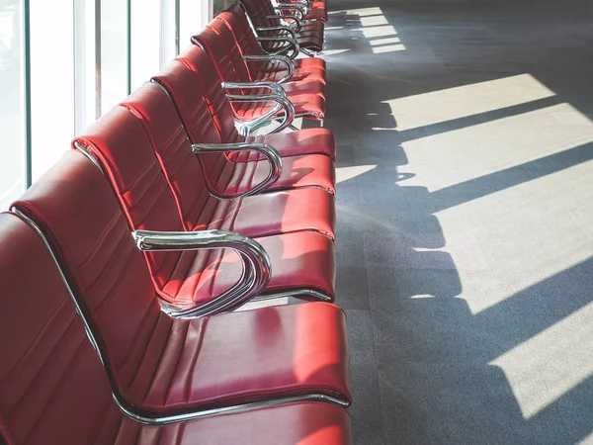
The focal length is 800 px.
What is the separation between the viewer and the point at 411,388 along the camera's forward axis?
2707 millimetres

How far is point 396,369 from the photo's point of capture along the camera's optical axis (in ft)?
9.24

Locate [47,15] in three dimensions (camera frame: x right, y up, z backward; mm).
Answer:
(-917, 764, -2953)

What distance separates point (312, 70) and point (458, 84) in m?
2.67

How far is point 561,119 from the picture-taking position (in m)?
6.46

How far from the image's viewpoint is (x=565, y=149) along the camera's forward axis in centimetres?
564

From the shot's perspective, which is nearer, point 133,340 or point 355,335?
point 133,340

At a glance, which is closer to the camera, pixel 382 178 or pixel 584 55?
pixel 382 178

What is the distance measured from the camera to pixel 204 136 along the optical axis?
3037 mm

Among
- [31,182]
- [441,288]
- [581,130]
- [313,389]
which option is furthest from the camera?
[581,130]

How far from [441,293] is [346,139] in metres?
2.53

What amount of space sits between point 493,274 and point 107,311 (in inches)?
90.9

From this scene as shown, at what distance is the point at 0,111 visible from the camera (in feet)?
8.46

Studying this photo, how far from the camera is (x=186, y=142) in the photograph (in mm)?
2723

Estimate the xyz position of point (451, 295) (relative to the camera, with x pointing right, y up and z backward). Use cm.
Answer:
(65, -31, -338)

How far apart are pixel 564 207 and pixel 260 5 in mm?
2950

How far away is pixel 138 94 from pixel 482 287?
5.83ft

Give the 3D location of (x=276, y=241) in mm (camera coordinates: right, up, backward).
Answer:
(-65, -62, -2584)

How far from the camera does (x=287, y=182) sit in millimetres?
3223

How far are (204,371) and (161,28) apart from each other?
3.32 meters

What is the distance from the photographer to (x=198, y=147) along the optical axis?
2.90 metres

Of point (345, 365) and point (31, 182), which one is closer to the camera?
point (345, 365)

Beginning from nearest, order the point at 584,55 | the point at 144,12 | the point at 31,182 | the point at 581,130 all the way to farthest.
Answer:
1. the point at 31,182
2. the point at 144,12
3. the point at 581,130
4. the point at 584,55
